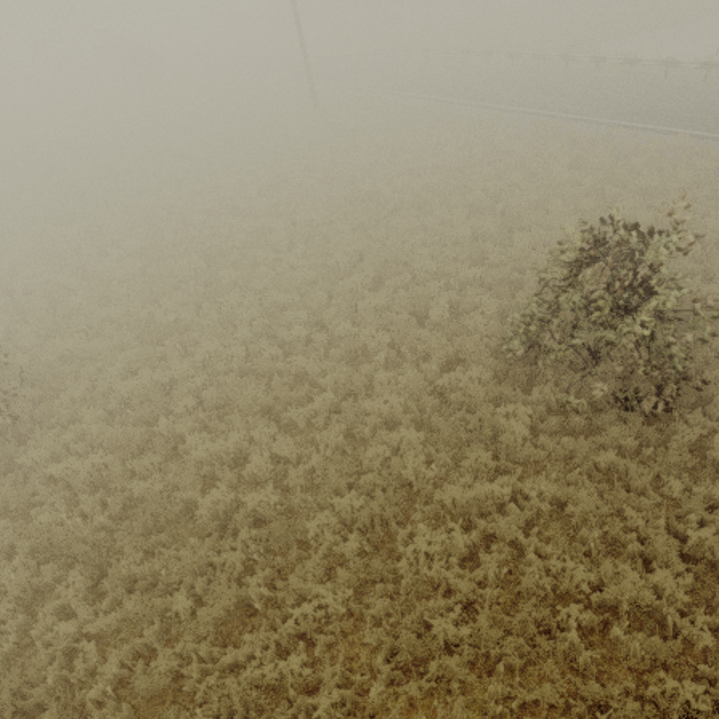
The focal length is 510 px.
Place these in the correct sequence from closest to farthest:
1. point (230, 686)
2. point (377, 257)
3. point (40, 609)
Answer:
point (230, 686) < point (40, 609) < point (377, 257)

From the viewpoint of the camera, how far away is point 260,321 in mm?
12943

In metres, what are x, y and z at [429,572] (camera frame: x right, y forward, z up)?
(0.98, 6.82, -2.94)

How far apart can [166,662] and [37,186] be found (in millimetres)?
26294

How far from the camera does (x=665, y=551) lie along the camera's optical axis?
658 centimetres

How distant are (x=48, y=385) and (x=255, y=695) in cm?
937

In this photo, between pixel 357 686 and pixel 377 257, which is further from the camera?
pixel 377 257

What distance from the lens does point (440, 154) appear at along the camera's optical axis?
20.1 m

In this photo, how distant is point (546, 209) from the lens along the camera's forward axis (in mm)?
16134

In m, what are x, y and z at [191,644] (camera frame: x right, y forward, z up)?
(-2.21, 6.83, -3.82)

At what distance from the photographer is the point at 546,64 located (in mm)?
31909

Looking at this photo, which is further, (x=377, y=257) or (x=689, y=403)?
(x=377, y=257)

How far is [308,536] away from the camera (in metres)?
7.61

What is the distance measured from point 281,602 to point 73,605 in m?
3.11

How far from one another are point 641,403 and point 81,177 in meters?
26.9

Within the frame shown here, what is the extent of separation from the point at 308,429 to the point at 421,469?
9.24 ft

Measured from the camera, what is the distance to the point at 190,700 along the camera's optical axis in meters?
6.49

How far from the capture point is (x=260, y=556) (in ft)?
26.3

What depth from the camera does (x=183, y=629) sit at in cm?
720

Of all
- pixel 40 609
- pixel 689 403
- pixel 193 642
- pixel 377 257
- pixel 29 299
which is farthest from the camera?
pixel 29 299

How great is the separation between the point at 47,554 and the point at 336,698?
518 cm

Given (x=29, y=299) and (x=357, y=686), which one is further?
(x=29, y=299)

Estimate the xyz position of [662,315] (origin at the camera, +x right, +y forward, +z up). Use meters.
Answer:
(5.15, 8.35, 0.73)
